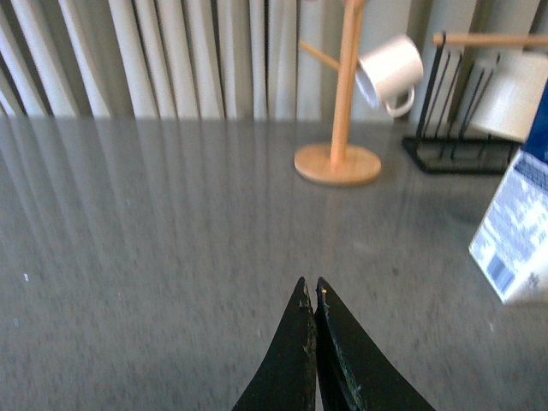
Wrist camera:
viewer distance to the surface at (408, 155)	57.1 cm.
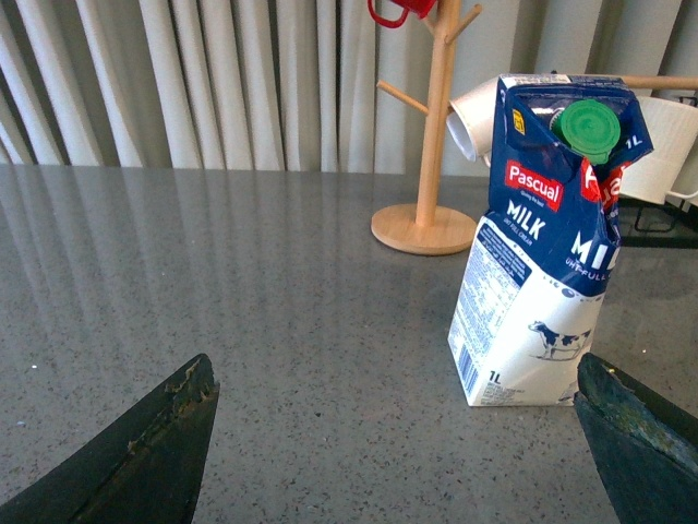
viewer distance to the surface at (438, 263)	46.6 cm.
